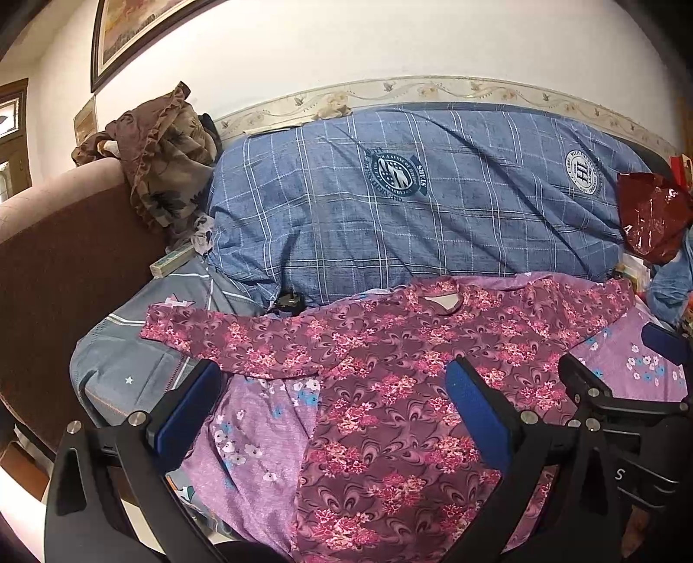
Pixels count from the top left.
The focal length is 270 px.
the brown cloth at 160,160 further from lens than the spot at 461,482
Yes
Estimate the real-world distance between the brown cloth at 160,160 and the spot at 366,225. In millimeters, please. No need to be exact. Say it as you would aloud.
Five hundred sixty-eight millimetres
Estimate depth: the lilac flowered cloth at 256,433. In millimeters, please. No need to be exact. Say it as you would aloud.
Three hundred forty-one millimetres
The spot at 190,224 is how far from the camera? In millimeters, please. No need to be exact. Say it as you would aloud.
Seven hundred twenty-two millimetres
How far off is the spot at 334,321 from whoever took this picture? In millimeters, please. No need to be exact. Say it as you would aloud.
Five hundred forty-eight millimetres
Let me check the distance from the lilac flowered cloth at 256,433 to the spot at 334,321. In millimeters, please. No need to be exact. Say it as you would aloud.
Two hundred seventy-nine millimetres
